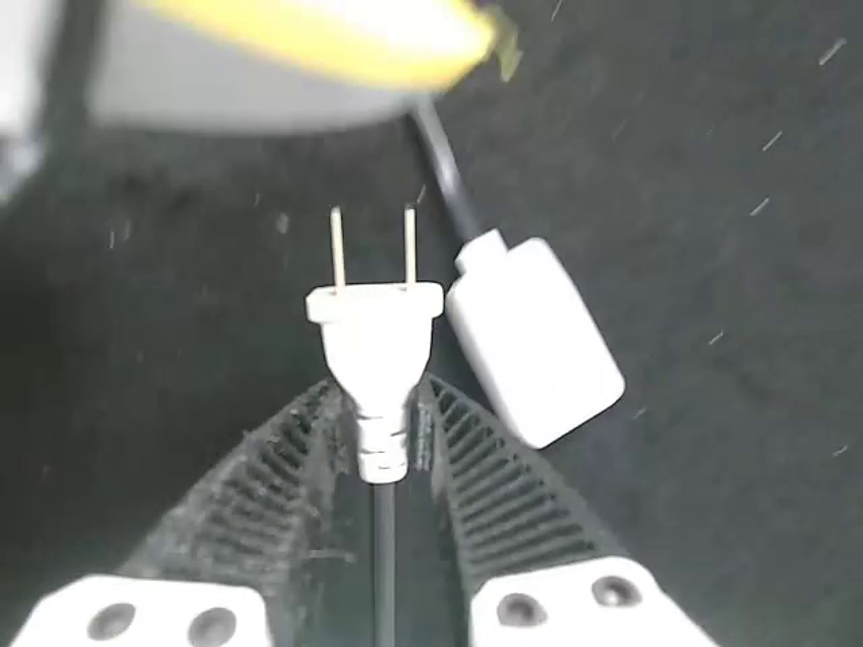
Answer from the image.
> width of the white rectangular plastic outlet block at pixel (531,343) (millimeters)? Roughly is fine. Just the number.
34
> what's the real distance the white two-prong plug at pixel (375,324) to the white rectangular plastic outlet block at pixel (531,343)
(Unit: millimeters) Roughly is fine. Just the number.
63
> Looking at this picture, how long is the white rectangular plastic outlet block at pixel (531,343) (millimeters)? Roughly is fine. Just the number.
57
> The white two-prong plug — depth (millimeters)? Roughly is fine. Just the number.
110
